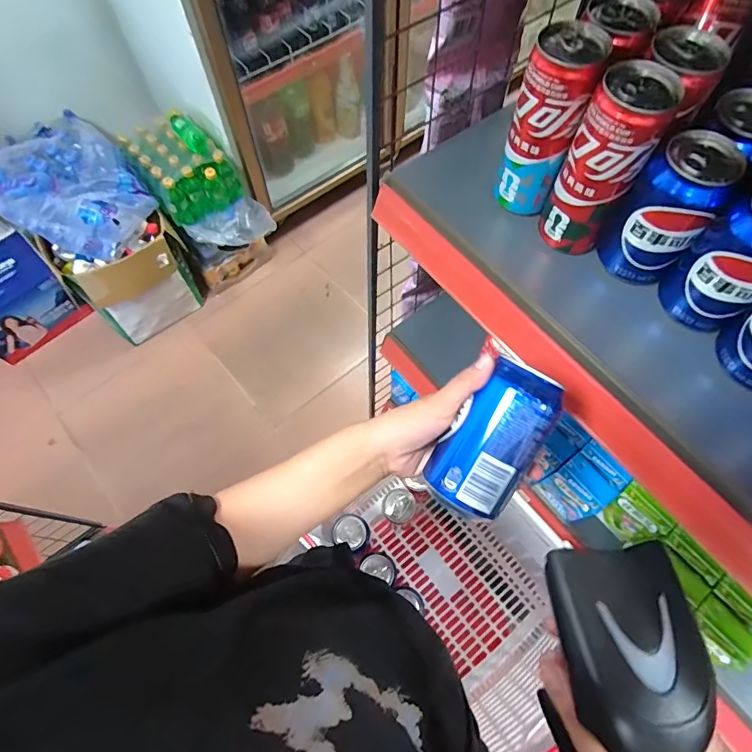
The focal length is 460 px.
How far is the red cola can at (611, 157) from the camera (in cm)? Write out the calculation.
Edges: (657, 63), (554, 249)
Physical span: about 17.2 cm
Span in pixels = sqrt((657 - 554)^2 + (249 - 63)^2) = 213 px
Distance = focal length * physical span / span in pixels = 460 * 17.2 / 213 = 37.1 cm
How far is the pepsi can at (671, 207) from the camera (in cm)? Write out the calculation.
Edges: (727, 137), (609, 274)
Physical span: about 14.6 cm
Span in pixels = sqrt((727 - 609)^2 + (274 - 137)^2) = 181 px
Distance = focal length * physical span / span in pixels = 460 * 14.6 / 181 = 37.1 cm
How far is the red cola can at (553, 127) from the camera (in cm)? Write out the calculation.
Edges: (587, 22), (504, 208)
Physical span: about 17.4 cm
Span in pixels = sqrt((587 - 504)^2 + (208 - 22)^2) = 204 px
Distance = focal length * physical span / span in pixels = 460 * 17.4 / 204 = 39.2 cm
